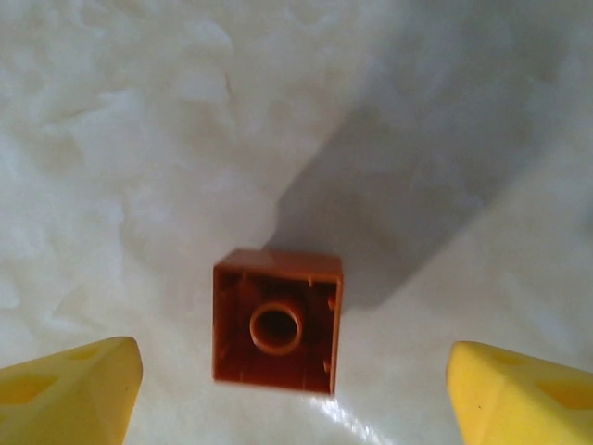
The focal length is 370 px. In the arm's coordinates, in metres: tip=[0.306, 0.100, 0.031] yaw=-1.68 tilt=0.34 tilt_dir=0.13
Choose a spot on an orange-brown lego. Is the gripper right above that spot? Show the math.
Orange-brown lego: pixel (277, 320)
Where the gripper would land: (293, 358)
Gap right in the image ≈ -0.004 m
Gap up in the image ≈ 0.009 m
Image right, in the arm's axes = (cos(yaw), sin(yaw)) = (cos(-1.68), sin(-1.68)) = (-0.109, -0.994)
Image up, in the arm's axes = (-sin(yaw), cos(yaw)) = (0.994, -0.109)
Move = gap right · image right + gap up · image up = -0.004 · (-0.109, -0.994) + 0.009 · (0.994, -0.109) = (0.009, 0.003) m
Target = tip + move = (0.306, 0.100) + (0.009, 0.003) = (0.315, 0.103) m
Distance to move = √(0.009² + 0.003²) = 0.009 m
Lined up (within 0.02 m)? 0.009 < 0.02, so yes
